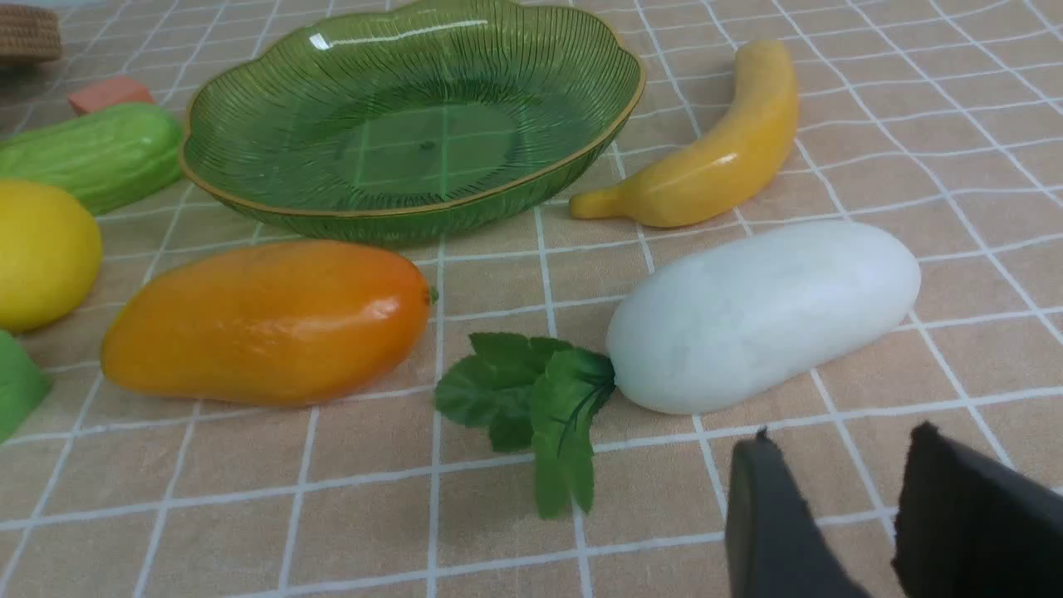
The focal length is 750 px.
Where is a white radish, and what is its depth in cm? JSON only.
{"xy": [758, 308], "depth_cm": 25.1}
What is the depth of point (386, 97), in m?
0.489
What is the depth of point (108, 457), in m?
0.290
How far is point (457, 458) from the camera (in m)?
0.274
